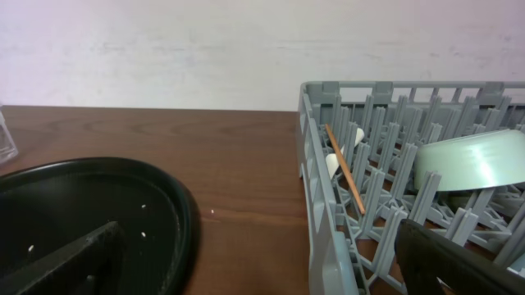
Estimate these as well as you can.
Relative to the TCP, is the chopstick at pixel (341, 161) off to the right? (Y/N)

Y

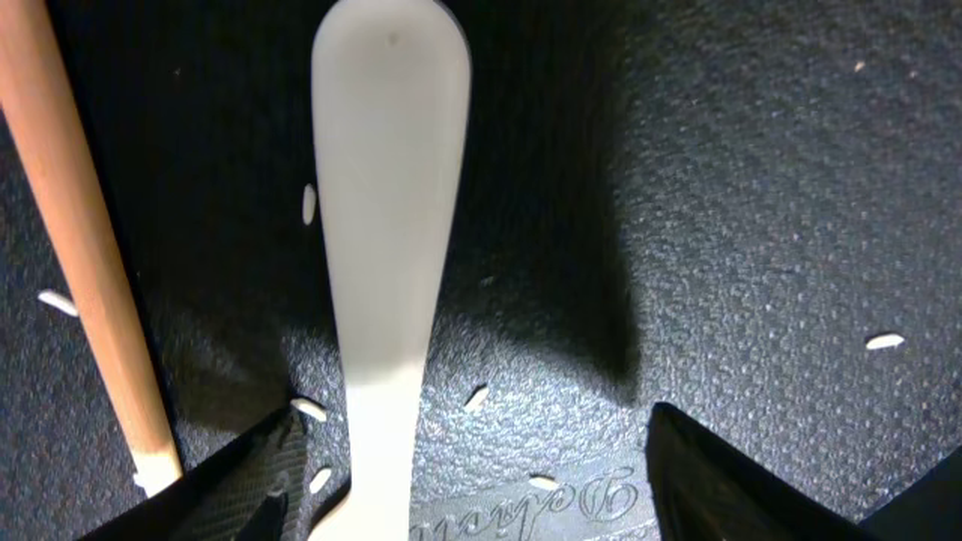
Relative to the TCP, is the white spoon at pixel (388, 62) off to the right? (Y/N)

N

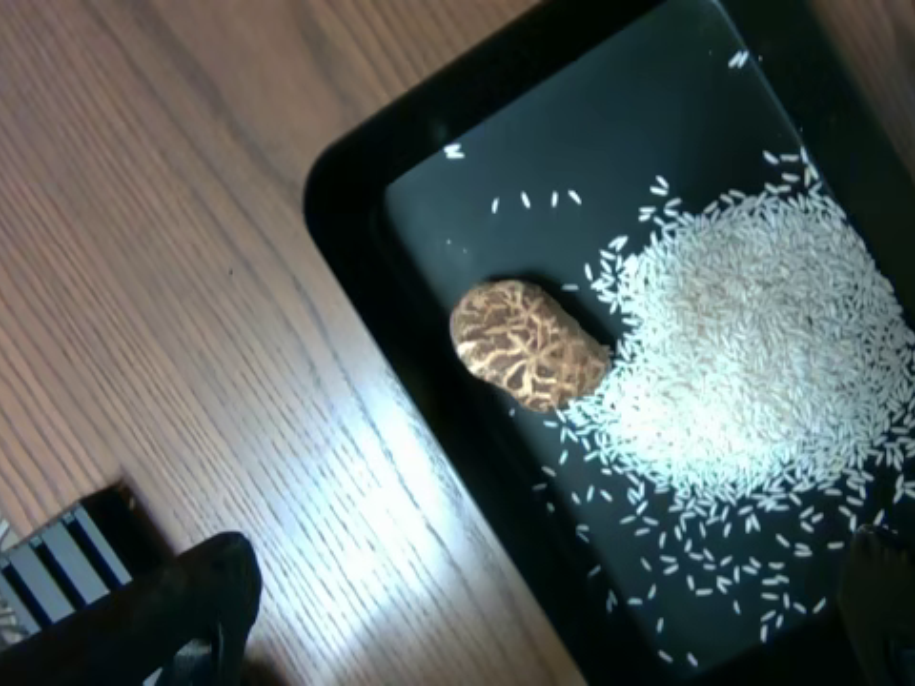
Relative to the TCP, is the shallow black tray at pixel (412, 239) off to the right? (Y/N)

N

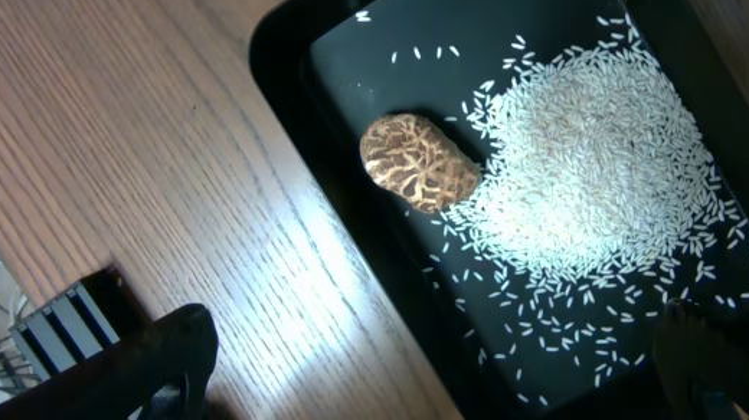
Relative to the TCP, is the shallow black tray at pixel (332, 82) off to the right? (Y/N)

N

